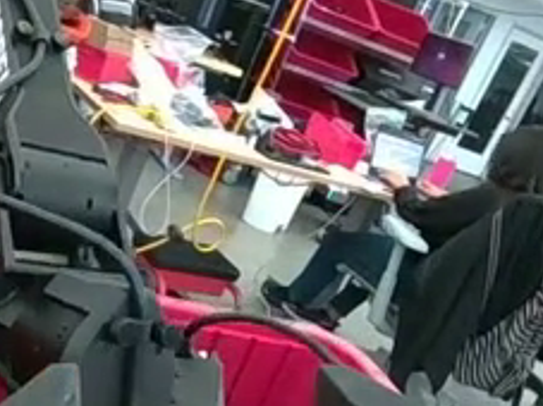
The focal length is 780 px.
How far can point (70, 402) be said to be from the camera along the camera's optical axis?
0.089 m

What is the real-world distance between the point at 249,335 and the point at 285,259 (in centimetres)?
347.5

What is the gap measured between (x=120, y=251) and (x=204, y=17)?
4586 millimetres

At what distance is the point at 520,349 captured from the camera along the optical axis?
2.709 metres

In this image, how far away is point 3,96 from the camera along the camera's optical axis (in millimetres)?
399

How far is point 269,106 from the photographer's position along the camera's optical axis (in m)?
3.014

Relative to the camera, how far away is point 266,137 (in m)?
2.936

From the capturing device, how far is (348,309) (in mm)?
3420

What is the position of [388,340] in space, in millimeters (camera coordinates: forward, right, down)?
(3301, 465, 570)

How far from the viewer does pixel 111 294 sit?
1.121 ft

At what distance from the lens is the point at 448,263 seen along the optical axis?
103.90 inches

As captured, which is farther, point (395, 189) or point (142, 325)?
point (395, 189)

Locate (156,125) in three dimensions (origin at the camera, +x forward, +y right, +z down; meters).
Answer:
(2.492, -0.374, -0.249)

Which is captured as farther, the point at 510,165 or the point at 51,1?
the point at 510,165

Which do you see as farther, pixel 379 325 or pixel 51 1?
pixel 379 325

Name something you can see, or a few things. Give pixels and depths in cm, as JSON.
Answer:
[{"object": "seated person", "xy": [522, 165], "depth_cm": 278.4}]

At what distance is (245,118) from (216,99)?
7.44 inches

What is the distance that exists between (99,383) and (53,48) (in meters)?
0.206
